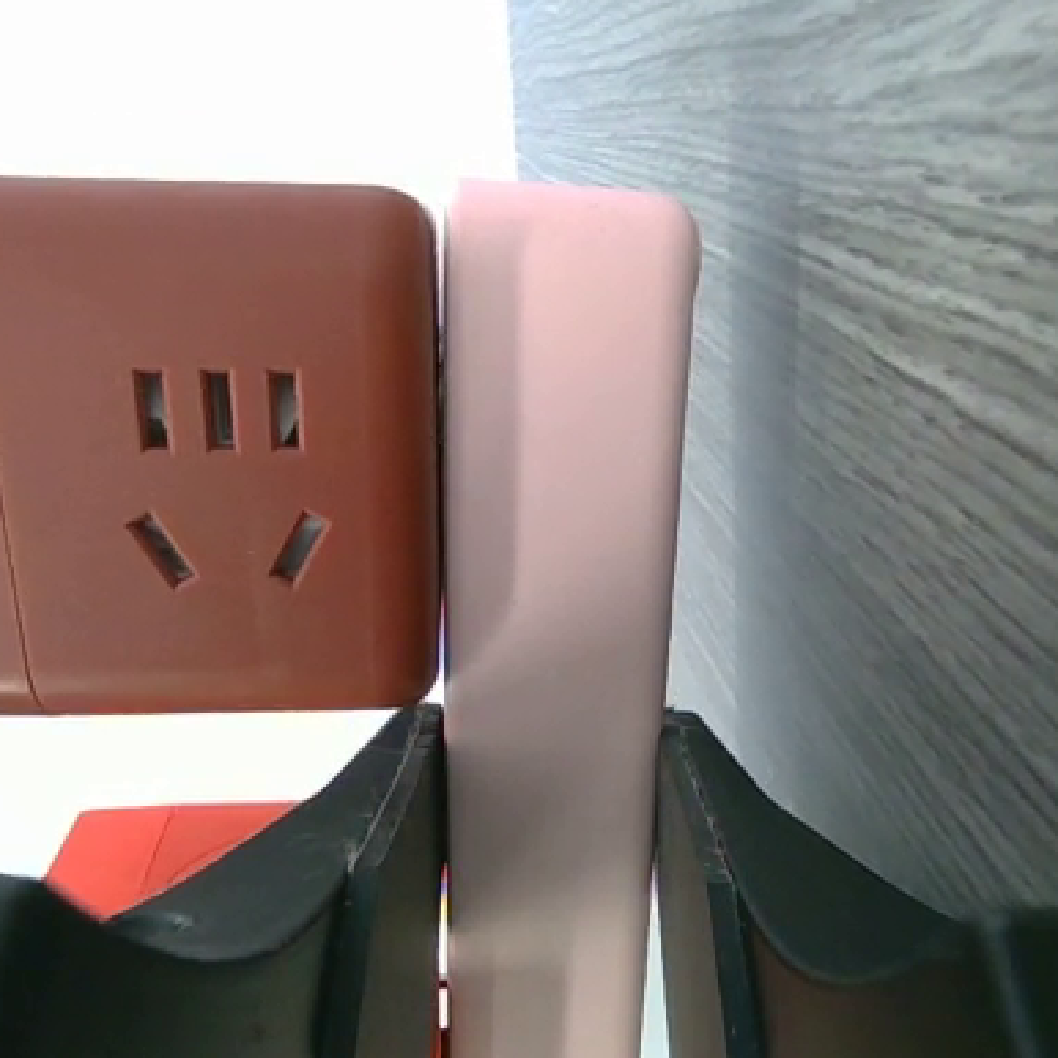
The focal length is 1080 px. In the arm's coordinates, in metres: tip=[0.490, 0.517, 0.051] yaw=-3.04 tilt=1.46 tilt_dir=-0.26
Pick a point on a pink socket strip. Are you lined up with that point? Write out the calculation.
Pink socket strip: at (568, 283)
Going straight down, the gripper lands at: (759, 712)
Gap right in the picture ≈ 0.013 m (as if seen from straight overhead; perspective puts the point's pixel left of the landing spot)
Gap up in the picture ≈ 0.064 m
Picture right, in the arm's axes = (cos(yaw), sin(yaw)) = (cos(-3.04), sin(-3.04)) = (-0.995, -0.101)
Picture up, in the arm's axes = (-sin(yaw), cos(yaw)) = (0.101, -0.995)
Move = gap right × picture right + gap up × picture up = 0.013 × (-0.995, -0.101) + 0.064 × (0.101, -0.995) = (-0.006, -0.065) m
Target = tip + move = (0.490, 0.517) + (-0.006, -0.065) = (0.484, 0.452) m
Length of the move = √((-0.006)² + (-0.065)²) = 0.065 m
Lined up (within 0.02 m)? 0.065 ≥ 0.02, so no
